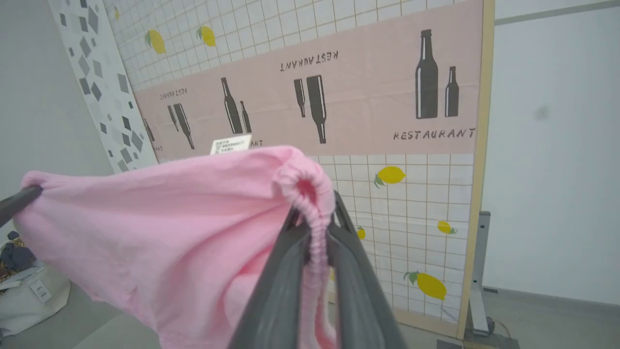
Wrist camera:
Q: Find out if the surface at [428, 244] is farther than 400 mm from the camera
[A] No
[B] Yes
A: B
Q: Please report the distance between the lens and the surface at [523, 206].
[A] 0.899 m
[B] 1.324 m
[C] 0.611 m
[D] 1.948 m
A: C
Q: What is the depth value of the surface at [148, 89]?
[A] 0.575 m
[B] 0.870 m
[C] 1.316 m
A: B
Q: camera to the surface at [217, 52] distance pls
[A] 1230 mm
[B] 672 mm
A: B
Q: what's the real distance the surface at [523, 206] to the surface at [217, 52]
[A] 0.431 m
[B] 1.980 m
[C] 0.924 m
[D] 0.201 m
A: C
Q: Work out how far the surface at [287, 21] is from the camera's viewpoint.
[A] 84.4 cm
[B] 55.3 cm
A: B
